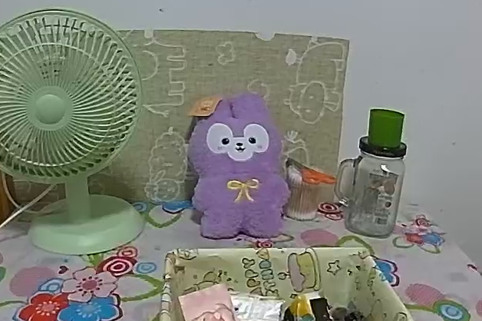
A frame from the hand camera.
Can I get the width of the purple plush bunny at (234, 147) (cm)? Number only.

12.4

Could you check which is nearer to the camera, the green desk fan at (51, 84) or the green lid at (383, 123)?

green desk fan

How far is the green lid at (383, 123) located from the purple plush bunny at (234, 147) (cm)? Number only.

21.8

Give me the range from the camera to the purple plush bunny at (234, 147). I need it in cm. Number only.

66.9

